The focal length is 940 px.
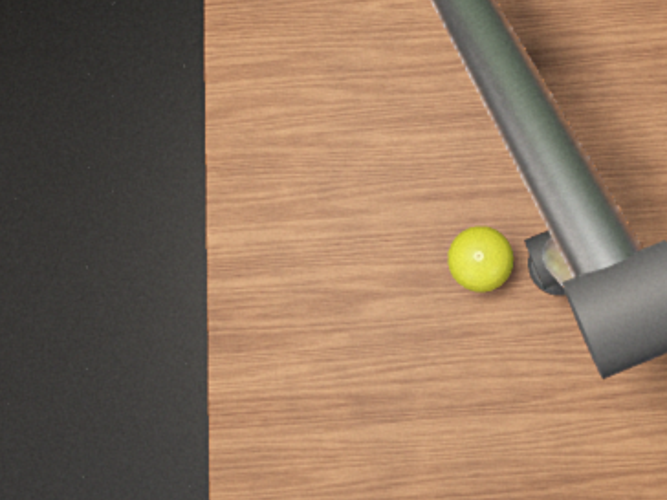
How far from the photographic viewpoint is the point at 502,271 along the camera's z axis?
1.004 m

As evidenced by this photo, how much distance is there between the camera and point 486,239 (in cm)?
100.3

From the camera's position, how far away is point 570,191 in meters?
0.493

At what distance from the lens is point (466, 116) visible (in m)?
1.084

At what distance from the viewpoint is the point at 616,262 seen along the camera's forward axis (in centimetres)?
45.9

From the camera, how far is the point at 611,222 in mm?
475

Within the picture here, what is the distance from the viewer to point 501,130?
1.813 ft

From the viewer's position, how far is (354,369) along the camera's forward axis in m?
1.084
